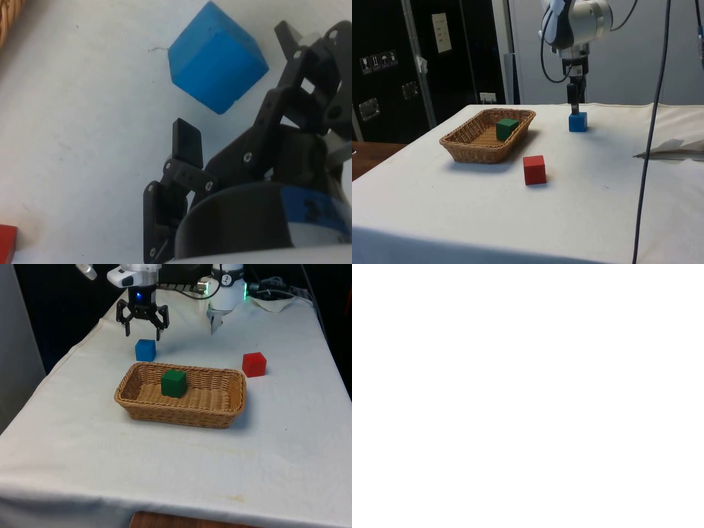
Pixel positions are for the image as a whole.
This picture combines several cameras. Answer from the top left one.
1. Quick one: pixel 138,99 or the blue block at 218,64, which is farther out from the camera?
pixel 138,99
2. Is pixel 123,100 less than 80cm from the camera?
Yes.
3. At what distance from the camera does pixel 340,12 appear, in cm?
29.0
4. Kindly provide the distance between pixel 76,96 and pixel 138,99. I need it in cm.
5.2
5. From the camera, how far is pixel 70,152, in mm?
359
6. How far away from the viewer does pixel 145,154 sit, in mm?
367
